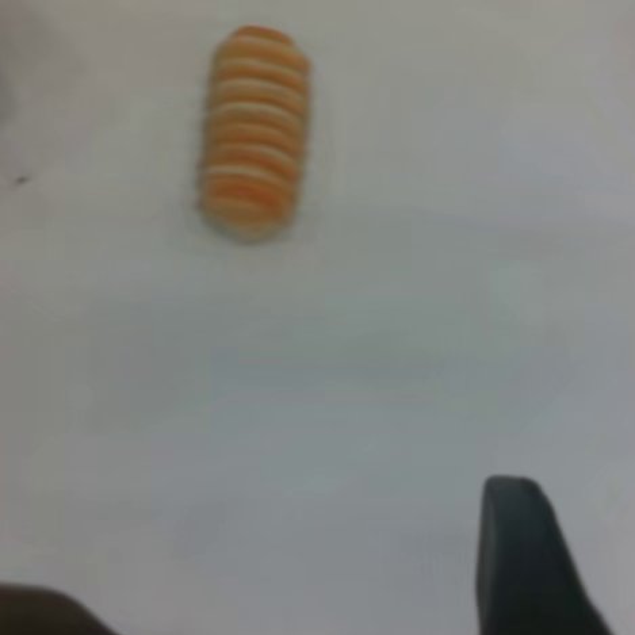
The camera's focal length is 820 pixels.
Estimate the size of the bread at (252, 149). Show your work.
Actual size ≈ 14.0 cm
Edges: (243, 242), (265, 28)
Size in pixels = √((265 - 243)² + (242 - 28)²) = 215 px
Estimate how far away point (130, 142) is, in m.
0.530
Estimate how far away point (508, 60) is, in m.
0.557
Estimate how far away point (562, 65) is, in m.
0.554
